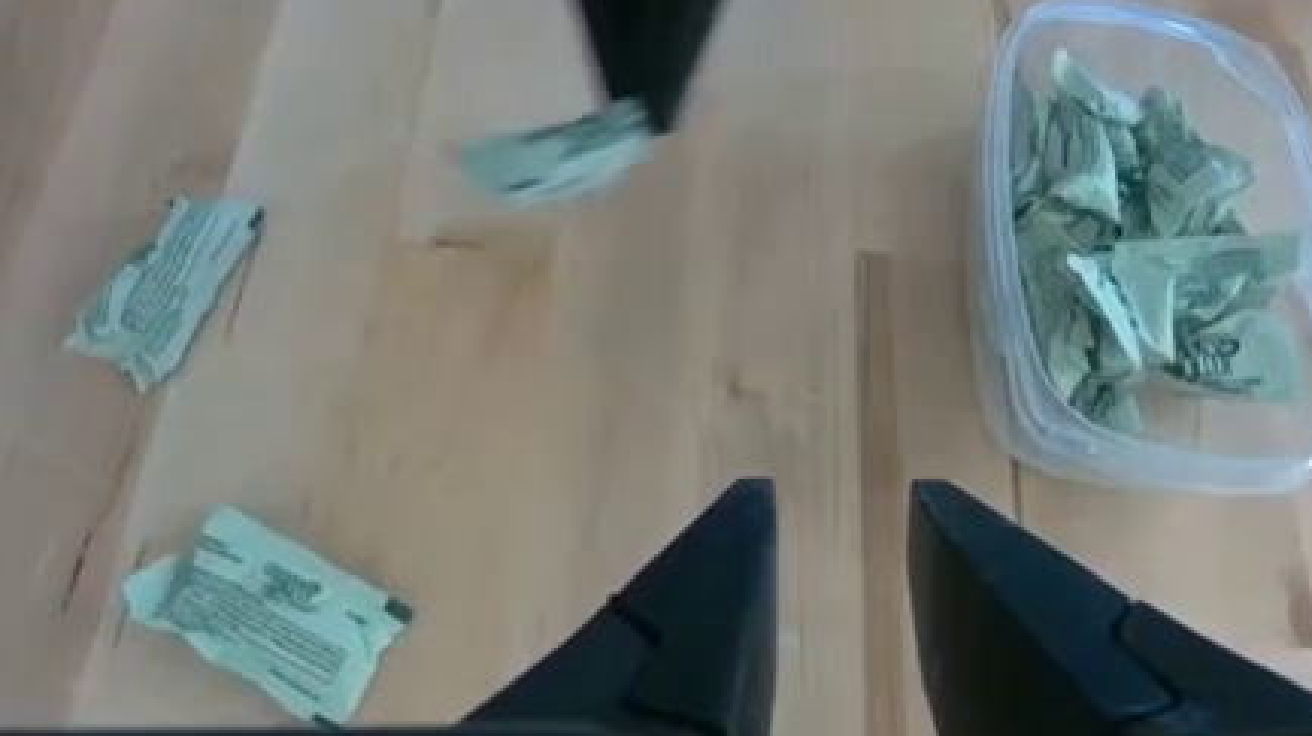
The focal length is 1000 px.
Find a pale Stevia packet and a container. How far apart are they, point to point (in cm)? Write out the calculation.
Pale Stevia packet: at (286, 622), depth: about 22.0 cm
Container: at (1265, 461), depth: about 24.0 cm
Offset in the image plane: about 23.1 cm
Depth offset = 24.0 - 22.0 = 2.0 cm
Distance = sqrt(offset in the image plane^2 + depth offset^2) = sqrt(23.1^2 + 2.0^2) = 23.2 cm
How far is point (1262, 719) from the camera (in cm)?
6.0
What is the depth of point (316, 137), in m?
0.279
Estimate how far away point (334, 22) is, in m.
0.296
